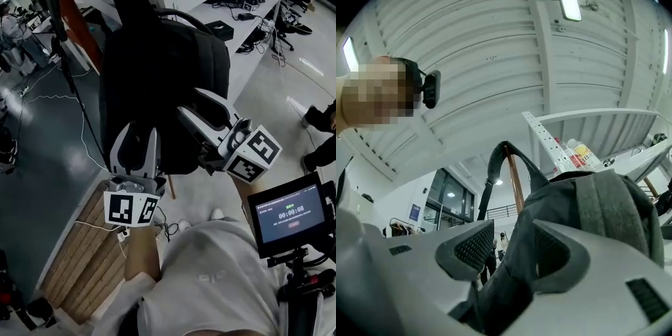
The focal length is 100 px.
Estimate, in the real 3D scene, the distance from pixel (560, 134) to pixel (497, 125). Roughly is fine. -> Roughly 43 in
How far into the scene is pixel (545, 98), counting from the camera? Roughly is fine. -> Roughly 46 in
Which is at a greater distance from the camera, pixel (560, 134) or pixel (445, 140)? -> Pixel (445, 140)
Which is more close to camera, pixel (499, 114) or pixel (583, 129)? -> Pixel (583, 129)
dist pixel (583, 129) to pixel (560, 129)? Roughly is fine. -> Roughly 8 in
